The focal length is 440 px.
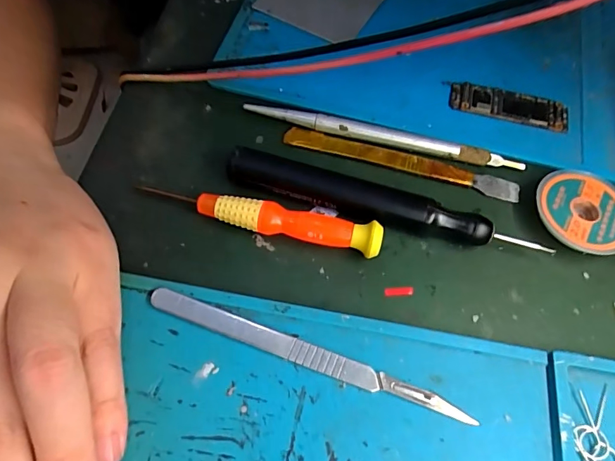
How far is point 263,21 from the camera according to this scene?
0.867 feet

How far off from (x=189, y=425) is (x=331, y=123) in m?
0.151

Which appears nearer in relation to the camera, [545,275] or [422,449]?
[422,449]

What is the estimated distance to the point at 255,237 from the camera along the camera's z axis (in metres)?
0.201

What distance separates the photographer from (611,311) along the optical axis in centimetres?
19.1

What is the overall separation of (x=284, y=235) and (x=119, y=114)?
0.115 m

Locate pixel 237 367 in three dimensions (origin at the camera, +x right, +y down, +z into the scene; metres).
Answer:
(-0.028, 0.054, 0.172)

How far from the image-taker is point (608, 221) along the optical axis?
0.196m

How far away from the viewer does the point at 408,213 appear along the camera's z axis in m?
0.194

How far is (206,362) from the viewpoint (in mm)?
173

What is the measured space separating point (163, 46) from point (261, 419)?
0.212 meters

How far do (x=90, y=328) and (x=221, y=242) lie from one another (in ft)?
0.216

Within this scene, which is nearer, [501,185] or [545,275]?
[545,275]

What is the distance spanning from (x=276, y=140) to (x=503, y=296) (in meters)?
0.133

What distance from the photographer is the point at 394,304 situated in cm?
18.8

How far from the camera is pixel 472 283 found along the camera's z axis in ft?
0.637

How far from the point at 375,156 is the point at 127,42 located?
1182mm

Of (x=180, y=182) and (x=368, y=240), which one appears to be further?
(x=180, y=182)

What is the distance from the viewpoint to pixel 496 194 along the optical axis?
215 mm

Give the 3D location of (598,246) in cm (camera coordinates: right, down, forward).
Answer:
(12.9, 0.7, 19.0)

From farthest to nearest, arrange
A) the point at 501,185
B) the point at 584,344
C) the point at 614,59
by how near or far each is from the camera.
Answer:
the point at 614,59, the point at 501,185, the point at 584,344

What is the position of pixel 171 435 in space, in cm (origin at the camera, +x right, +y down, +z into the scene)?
(-5.0, 7.5, 16.1)

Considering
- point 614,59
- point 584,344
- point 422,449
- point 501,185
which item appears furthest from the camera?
point 614,59
